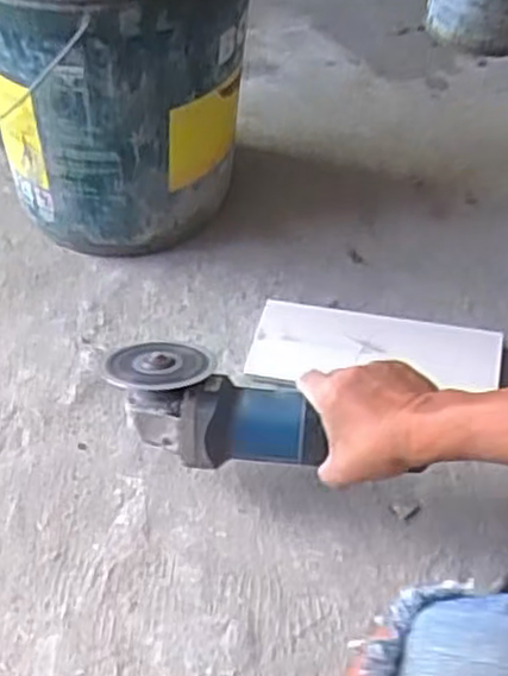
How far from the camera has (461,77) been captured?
1.209 meters

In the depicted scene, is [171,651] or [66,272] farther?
[66,272]

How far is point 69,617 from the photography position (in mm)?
674

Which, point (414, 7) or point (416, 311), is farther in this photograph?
point (414, 7)

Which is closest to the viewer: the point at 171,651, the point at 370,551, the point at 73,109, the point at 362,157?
the point at 171,651

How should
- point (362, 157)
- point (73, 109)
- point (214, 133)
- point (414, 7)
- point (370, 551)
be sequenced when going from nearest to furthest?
point (370, 551), point (73, 109), point (214, 133), point (362, 157), point (414, 7)

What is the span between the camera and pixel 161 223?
36.68 inches

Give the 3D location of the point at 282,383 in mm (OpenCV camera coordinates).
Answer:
(27, 47, 853)

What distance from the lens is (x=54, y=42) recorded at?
2.487ft

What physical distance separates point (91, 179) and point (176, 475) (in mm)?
321

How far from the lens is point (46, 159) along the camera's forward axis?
2.828ft

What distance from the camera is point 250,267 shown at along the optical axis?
0.948m

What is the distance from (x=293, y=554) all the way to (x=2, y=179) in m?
0.592

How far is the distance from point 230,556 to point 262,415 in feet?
0.436

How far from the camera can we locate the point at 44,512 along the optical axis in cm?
73.8

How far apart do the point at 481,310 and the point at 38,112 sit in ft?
1.618

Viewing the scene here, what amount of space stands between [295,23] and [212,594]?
89.7cm

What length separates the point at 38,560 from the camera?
70.7 centimetres

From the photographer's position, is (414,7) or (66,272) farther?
(414,7)

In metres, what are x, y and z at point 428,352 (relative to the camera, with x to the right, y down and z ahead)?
(0.172, 0.018, 0.885)

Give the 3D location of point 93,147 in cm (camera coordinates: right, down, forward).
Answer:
(-16.0, -18.6, 84.2)

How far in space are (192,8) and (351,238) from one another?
0.321 metres

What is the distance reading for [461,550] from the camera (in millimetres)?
744
